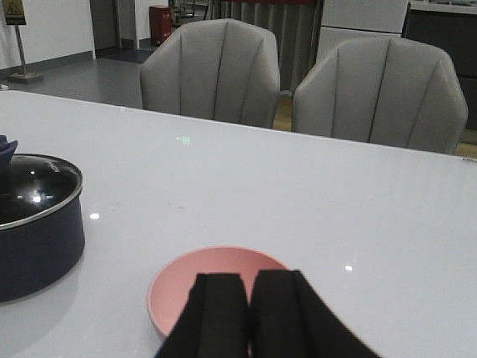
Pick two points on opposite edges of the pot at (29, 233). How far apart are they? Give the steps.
True span ≈ 15.7 cm
Edges: (29, 154), (29, 294)
Apparent span = 294 - 154 = 140 px
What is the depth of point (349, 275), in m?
0.48
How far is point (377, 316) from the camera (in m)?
0.42
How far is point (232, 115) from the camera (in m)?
1.33
